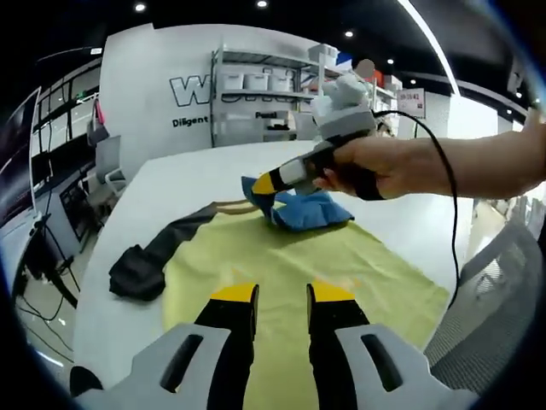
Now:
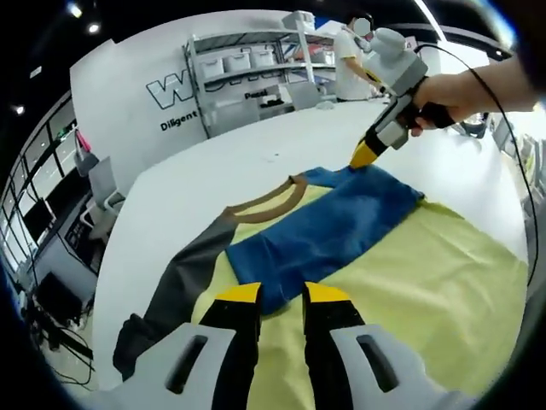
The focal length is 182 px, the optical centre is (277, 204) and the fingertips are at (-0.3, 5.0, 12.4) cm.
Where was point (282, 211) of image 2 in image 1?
[249, 210]
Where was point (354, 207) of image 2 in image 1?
[294, 217]
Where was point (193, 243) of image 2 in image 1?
[184, 218]
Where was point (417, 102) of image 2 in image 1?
[337, 157]
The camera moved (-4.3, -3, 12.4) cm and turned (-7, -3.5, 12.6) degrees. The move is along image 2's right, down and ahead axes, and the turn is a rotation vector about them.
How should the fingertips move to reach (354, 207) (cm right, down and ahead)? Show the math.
Same point in image 1: (294, 217)
Lens distortion: too large to triangulate
Depth by eye: about 21.6 cm
Right of the camera: about 9.8 cm
Down from the camera: about 0.3 cm
From the fingertips = (right, down, depth) - fingertips = (9.8, 0.3, 21.6) - (-0.3, 5.0, 12.4) = (10.1, -4.7, 9.2) cm
Would closing now pinch that exact spot? no
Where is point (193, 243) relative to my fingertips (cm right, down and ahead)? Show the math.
Same point in image 1: (184, 218)
Lens distortion: small
Corrected for the turn = (184, 218) rotated by (7, 3.5, -12.6) degrees = (201, 214)
Shift in y = 214 - 243 = -29 px
Pixels from centre = 214 - 204 = 10 px
Depth = (focal length * move down - pixels from centre * move ahead) / shift = (182 * (-3) - 10 * 12.4) / (-29) = (-546 - 124) / (-29) = -670 / (-29) = 23.1 cm
Right of the camera: about -11.8 cm
Down from the camera: about 5.5 cm
From the fingertips = (right, down, depth) - fingertips = (-11.8, 5.5, 23.1) - (-0.3, 5.0, 12.4) = (-11.5, 0.5, 10.7) cm
Would closing now pinch that exact spot? no
